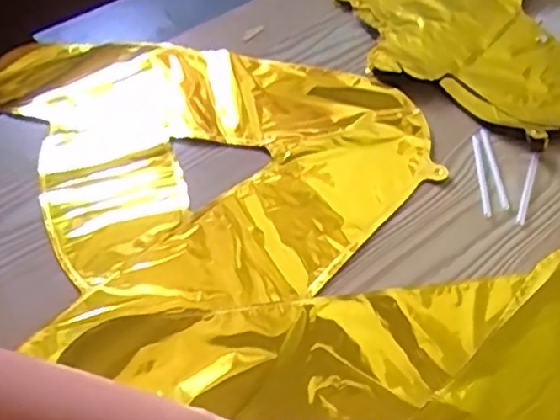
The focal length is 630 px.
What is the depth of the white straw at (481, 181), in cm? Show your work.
Endpoints: (474, 134), (488, 218)
True size: about 6.4 cm
Apparent size = sqrt((488 - 474)^2 + (218 - 134)^2) = 85 px
Distance = focal length * true size / apparent size = 630 * 6.4 / 85 = 47.4 cm
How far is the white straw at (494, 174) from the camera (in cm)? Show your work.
Endpoints: (481, 127), (507, 211)
True size: about 6.7 cm
Apparent size = sqrt((507 - 481)^2 + (211 - 127)^2) = 88 px
Distance = focal length * true size / apparent size = 630 * 6.7 / 88 = 48.0 cm
